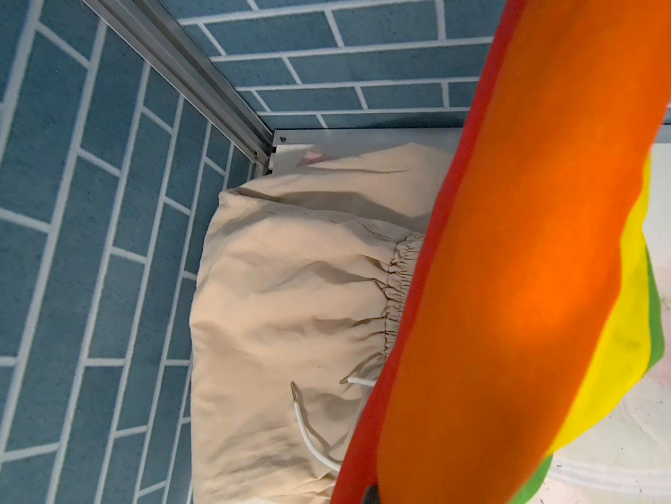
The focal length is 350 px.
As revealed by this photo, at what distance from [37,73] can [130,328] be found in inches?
7.97

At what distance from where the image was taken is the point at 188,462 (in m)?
0.428

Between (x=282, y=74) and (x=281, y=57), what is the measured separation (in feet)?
0.076

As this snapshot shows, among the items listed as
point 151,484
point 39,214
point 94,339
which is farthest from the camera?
point 151,484

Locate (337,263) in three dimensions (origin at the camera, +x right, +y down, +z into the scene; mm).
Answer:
(3, 11, 305)

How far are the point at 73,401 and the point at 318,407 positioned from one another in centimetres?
20.8

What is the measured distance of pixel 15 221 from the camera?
291 mm

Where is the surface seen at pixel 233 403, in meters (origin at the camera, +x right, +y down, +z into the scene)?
(-0.091, 0.131, 0.321)

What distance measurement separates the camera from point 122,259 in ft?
1.192

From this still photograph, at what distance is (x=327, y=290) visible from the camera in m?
0.296

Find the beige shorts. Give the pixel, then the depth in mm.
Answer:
(288, 309), 302 mm

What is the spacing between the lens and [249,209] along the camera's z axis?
1.213 feet

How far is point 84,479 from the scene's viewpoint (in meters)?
0.327

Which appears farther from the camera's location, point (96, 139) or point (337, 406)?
point (96, 139)

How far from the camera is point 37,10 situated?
1.010 feet

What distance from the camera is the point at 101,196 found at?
0.348 m

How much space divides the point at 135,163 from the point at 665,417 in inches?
21.08

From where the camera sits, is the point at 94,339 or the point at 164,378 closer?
the point at 94,339
